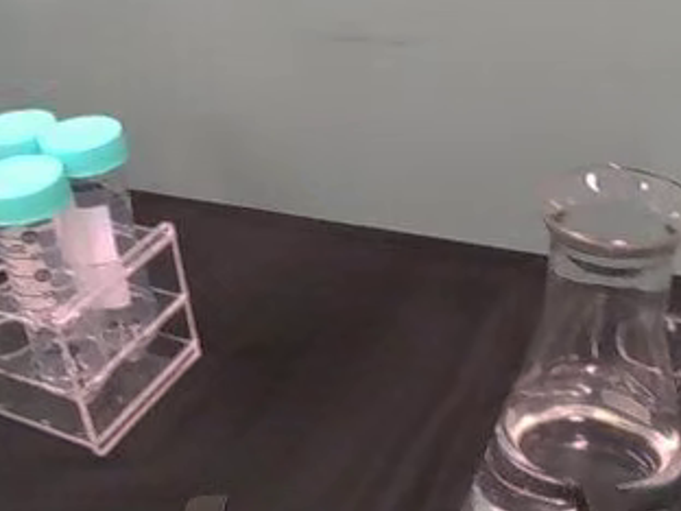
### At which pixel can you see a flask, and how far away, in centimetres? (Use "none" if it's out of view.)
(590, 448), 25.0 cm

